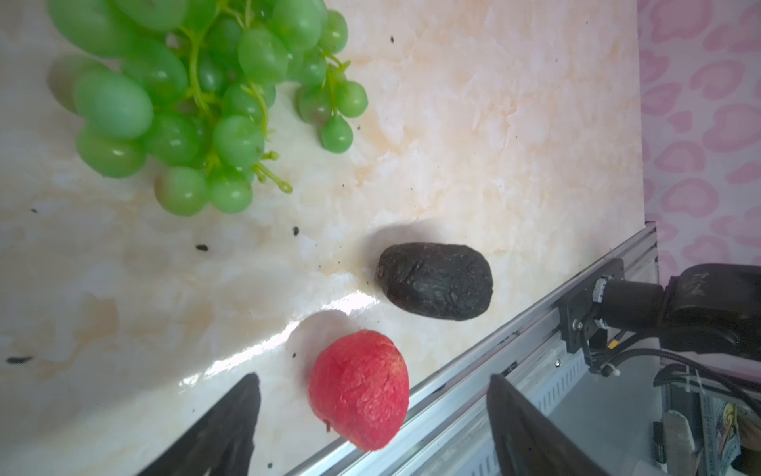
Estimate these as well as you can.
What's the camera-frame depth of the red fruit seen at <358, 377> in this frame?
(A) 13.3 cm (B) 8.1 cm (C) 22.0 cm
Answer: A
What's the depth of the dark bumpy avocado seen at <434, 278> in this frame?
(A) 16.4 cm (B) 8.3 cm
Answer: A
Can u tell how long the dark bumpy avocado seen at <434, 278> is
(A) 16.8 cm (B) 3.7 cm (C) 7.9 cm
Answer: C
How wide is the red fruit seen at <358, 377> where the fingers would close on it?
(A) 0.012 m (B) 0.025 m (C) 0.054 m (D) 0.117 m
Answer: C
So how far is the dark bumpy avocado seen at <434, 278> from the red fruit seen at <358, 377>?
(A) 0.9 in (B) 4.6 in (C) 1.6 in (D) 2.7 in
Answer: D
